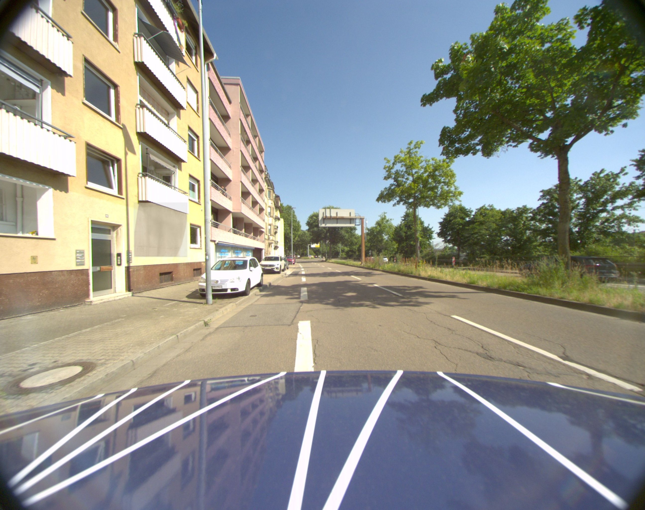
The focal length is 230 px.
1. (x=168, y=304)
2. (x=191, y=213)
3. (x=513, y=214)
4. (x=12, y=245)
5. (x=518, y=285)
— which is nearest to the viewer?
(x=12, y=245)

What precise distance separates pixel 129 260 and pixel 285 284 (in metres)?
7.42

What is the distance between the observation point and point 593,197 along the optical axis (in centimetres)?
1867

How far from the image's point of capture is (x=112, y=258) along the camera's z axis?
27.0ft

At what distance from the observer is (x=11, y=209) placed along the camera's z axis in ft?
20.4

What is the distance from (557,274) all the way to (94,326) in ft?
42.1

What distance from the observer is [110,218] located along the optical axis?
26.0 ft

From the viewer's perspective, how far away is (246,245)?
82.1 feet

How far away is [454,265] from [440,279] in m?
17.8

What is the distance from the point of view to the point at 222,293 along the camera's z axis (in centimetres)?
777

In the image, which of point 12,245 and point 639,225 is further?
point 639,225

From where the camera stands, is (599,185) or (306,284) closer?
(306,284)

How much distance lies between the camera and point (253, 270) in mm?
9980

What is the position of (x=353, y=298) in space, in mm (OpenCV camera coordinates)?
(1164, 1636, 8942)

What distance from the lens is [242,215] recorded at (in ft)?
74.4

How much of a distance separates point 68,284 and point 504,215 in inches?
1483

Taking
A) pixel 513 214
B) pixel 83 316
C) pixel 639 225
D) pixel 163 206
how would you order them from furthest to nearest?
pixel 513 214 → pixel 639 225 → pixel 163 206 → pixel 83 316

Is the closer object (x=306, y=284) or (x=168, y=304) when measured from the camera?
(x=168, y=304)

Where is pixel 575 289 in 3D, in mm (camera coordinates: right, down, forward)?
(7597, 975, 6842)

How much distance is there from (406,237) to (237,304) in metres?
41.8

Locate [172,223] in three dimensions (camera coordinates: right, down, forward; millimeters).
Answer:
(-7625, -1698, 11401)

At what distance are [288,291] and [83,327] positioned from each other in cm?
682

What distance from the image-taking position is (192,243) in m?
15.0
